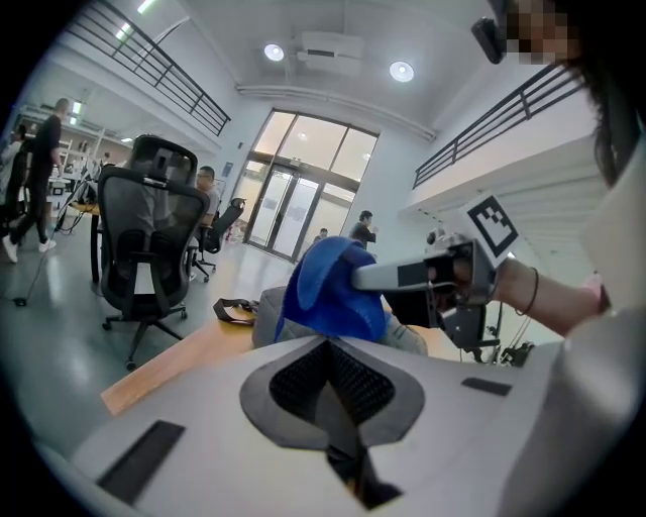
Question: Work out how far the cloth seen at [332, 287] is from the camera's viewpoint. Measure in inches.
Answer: 5.9 in.

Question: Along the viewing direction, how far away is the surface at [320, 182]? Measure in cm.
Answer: Maybe 392.7 cm.

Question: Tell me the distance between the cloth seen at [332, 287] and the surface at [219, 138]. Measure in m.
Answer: Around 5.944 m.

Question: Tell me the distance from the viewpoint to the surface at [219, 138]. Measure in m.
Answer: 3.396 m, roughly.

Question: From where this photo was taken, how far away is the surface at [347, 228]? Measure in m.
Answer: The depth is 3.802 m.

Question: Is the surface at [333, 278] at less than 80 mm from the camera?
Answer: no

